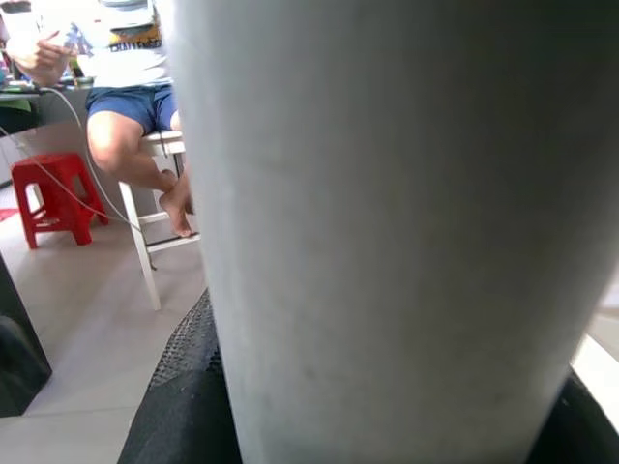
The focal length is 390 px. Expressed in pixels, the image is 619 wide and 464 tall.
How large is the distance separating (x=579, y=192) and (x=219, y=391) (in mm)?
59

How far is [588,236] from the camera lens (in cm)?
4.9

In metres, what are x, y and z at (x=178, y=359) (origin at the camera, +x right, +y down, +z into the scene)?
(-0.022, 0.022, 0.066)

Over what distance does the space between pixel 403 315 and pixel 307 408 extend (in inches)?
0.89

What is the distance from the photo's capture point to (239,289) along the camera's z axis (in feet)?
0.189

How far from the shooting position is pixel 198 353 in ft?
0.218

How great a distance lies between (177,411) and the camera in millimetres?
61

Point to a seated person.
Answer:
(135, 86)

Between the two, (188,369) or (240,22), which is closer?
(240,22)

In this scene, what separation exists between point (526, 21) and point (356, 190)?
2.4 cm

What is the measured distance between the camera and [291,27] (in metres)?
0.041

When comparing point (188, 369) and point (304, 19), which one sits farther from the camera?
point (188, 369)

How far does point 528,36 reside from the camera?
0.126ft

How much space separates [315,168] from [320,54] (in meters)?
0.012

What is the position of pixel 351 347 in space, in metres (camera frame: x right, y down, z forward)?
(0.006, 0.016, 0.054)

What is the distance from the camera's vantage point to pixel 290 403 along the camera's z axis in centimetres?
6.1

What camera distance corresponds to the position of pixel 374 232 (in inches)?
1.85
